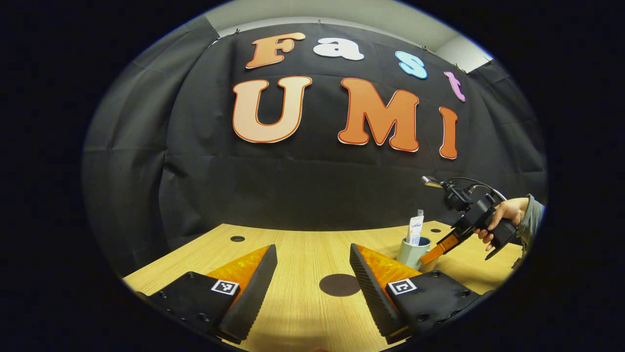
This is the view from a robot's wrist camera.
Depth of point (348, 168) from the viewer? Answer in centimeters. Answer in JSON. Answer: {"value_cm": 61.8}
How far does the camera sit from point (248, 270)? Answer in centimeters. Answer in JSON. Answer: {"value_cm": 8.9}
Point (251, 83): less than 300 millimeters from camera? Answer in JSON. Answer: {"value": false}
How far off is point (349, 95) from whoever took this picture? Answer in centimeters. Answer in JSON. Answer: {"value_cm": 56.3}
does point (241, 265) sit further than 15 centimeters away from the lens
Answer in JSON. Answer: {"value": false}
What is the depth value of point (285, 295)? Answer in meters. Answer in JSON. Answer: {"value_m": 0.247}
